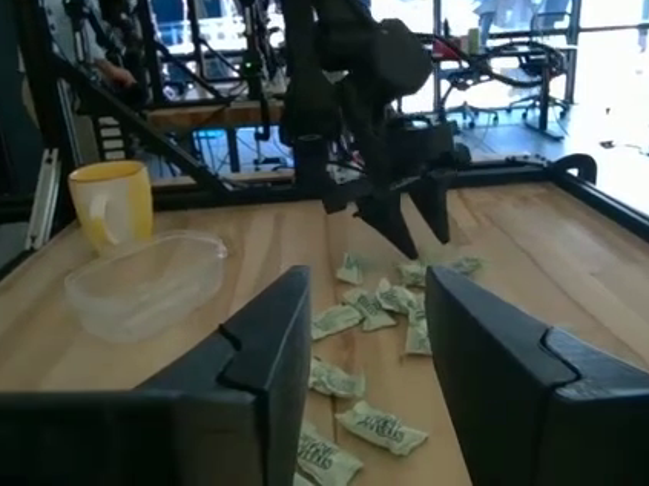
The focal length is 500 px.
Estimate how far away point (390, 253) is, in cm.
56.3
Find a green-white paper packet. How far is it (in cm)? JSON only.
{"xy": [370, 423], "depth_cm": 31.5}
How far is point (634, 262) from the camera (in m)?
0.506
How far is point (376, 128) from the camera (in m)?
0.522
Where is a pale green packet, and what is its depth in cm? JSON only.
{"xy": [339, 318], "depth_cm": 43.9}
